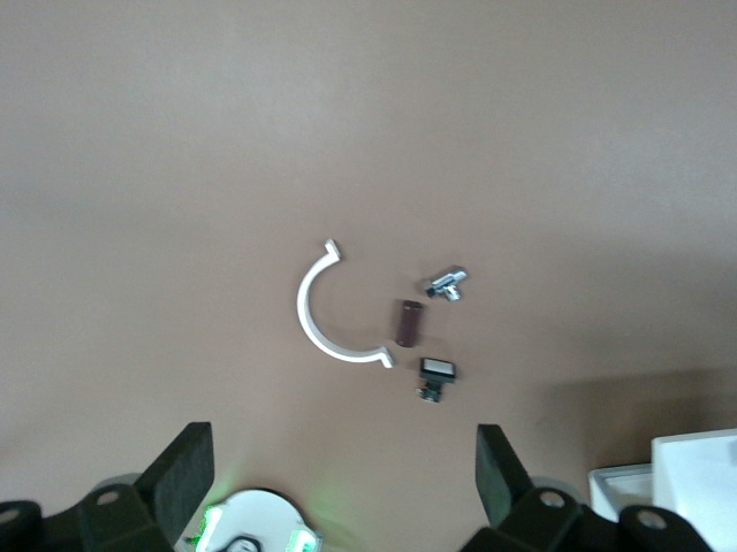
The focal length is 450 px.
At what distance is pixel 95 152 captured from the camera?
614 millimetres

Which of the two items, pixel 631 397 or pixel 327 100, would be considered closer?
pixel 327 100

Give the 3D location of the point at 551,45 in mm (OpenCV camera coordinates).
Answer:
(214, -283, 530)

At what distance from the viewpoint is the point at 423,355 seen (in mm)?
650

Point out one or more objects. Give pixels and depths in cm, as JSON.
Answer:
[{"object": "curved white clip", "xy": [304, 307], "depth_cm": 63.1}, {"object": "brown cylinder", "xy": [408, 323], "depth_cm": 61.6}, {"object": "metal fitting", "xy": [446, 283], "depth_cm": 60.0}]

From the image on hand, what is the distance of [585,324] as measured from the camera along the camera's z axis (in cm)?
61.7

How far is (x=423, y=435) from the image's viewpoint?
685mm

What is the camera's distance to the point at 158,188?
0.620m

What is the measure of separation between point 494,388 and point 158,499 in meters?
0.597

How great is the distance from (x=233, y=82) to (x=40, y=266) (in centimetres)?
40.8

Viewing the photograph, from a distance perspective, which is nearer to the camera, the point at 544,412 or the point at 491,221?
the point at 491,221

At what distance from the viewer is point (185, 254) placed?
0.642 metres

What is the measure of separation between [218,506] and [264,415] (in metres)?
0.189

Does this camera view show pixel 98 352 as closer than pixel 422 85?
No

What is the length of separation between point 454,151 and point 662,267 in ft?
1.042

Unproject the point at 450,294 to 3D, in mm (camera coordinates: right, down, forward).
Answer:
(107, 19, 606)

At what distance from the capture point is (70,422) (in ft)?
2.424

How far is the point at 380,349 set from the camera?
2.127ft
